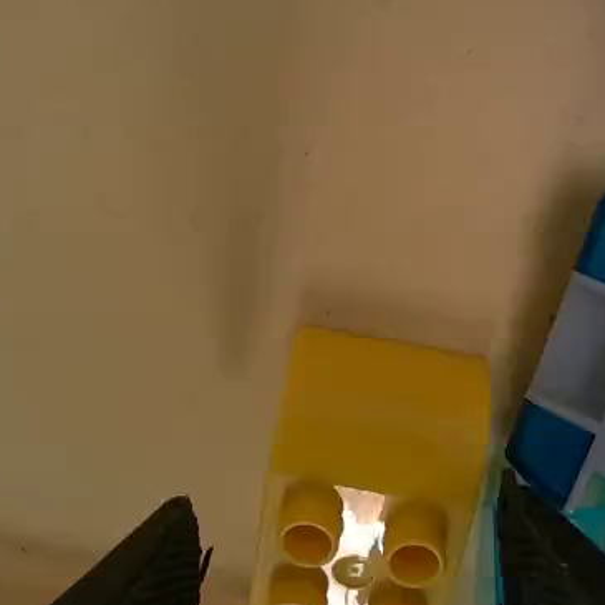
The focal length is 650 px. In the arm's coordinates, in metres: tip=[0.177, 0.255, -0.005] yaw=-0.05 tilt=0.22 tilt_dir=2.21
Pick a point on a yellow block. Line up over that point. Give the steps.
Yellow block: pixel (385, 411)
Going straight down, the gripper lands at: (352, 511)
Error right in the image ≈ 0.004 m
Error up in the image ≈ 0.014 m
Image right, in the arm's axes = (cos(yaw), sin(yaw)) = (cos(-0.05), sin(-0.05)) = (0.999, -0.050)
Image up, in the arm's axes = (-sin(yaw), cos(yaw)) = (0.050, 0.999)
Move = error right · image right + error up · image up = 0.004 · (0.999, -0.050) + 0.014 · (0.050, 0.999) = (0.005, 0.014) m
Target = tip + move = (0.177, 0.255) + (0.005, 0.014) = (0.182, 0.269) m
Distance to move = √(0.005² + 0.014²) = 0.015 m
Already lined up (within 0.02 m)? 0.015 < 0.02, so yes
